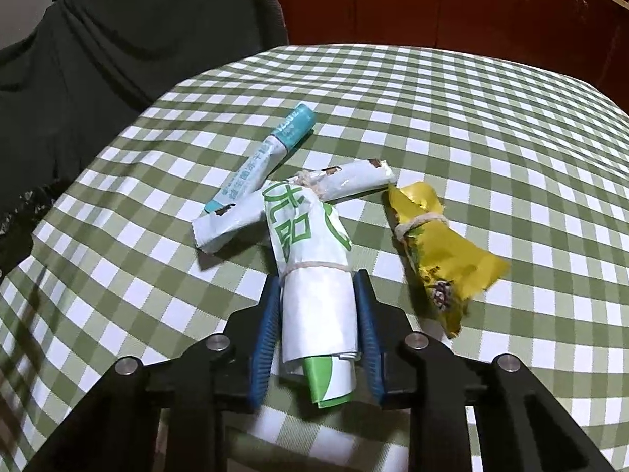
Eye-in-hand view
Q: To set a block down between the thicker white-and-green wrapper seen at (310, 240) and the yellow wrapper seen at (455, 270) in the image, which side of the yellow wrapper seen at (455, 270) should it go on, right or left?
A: left
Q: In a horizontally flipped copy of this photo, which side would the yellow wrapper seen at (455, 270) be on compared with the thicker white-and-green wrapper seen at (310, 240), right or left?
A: left
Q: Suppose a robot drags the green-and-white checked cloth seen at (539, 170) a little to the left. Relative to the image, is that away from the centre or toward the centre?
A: toward the centre
